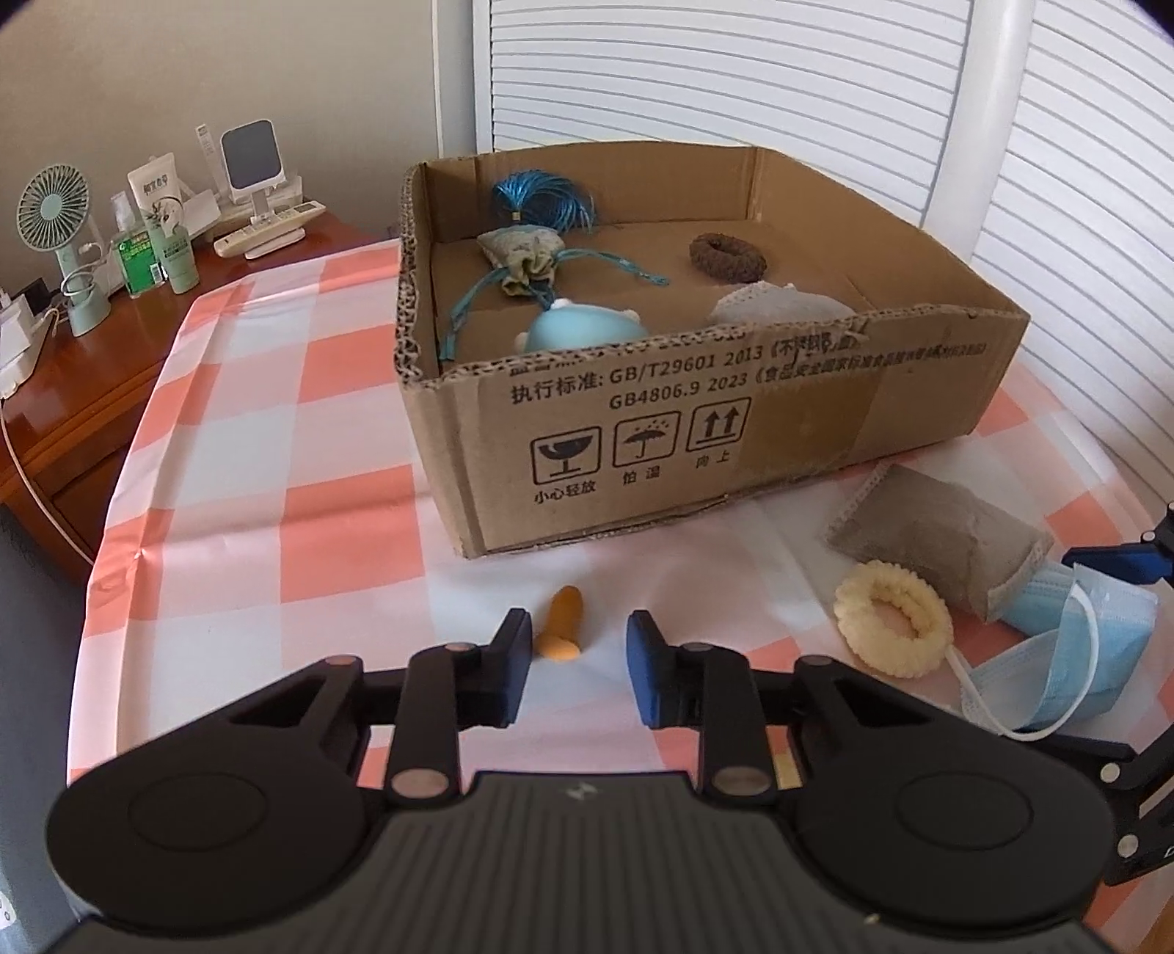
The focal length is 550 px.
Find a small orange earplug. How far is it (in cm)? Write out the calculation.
Position in the image: (562, 627)
Endpoints: (556, 661), (561, 587)
Span in pixels = √((561 − 556)² + (661 − 587)²) = 74 px
Real span ≈ 2.4 cm
Depth = focal length × real span ÷ span in pixels = 550 × 2.4 ÷ 74 = 17.8 cm
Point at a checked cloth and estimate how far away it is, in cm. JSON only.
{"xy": [243, 381], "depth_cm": 25.0}
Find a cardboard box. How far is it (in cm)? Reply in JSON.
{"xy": [734, 440], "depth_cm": 17.3}
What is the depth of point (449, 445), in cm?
13.9
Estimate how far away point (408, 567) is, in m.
0.18
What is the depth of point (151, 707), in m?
0.14
